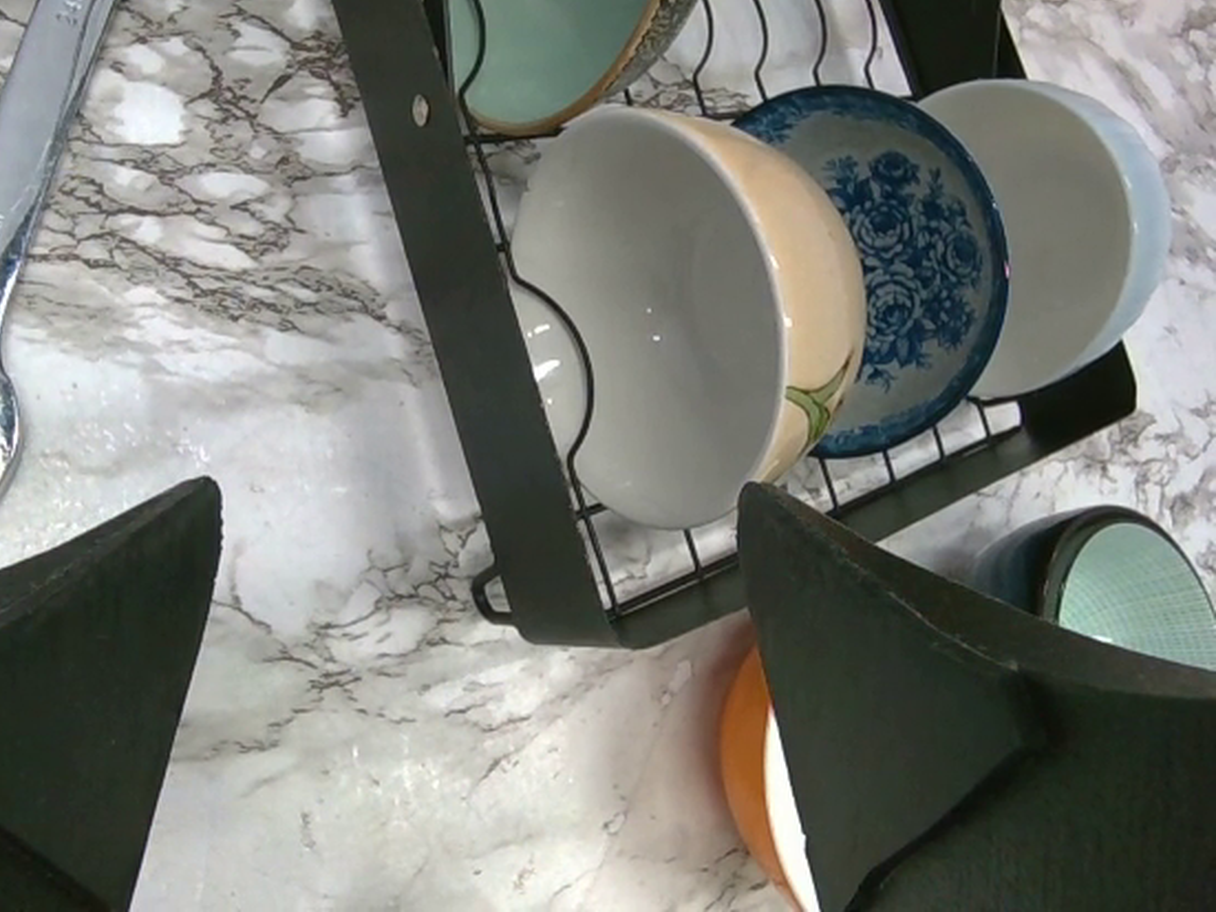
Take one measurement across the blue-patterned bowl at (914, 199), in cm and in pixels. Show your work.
True size ≈ 10.9 cm
Edges: (849, 87), (929, 427)
Apparent size = √((929 - 849)² + (427 - 87)²) = 349 px
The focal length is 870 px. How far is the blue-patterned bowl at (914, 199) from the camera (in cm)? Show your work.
Depth = focal length × true size / apparent size = 870 × 10.9 / 349 = 27.2 cm
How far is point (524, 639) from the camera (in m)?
0.26
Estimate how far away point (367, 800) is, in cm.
25.0
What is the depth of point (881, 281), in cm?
30.1
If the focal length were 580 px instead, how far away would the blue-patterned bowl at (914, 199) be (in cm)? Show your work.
Depth = focal length × true size / apparent size = 580 × 10.9 / 349 = 18.1 cm
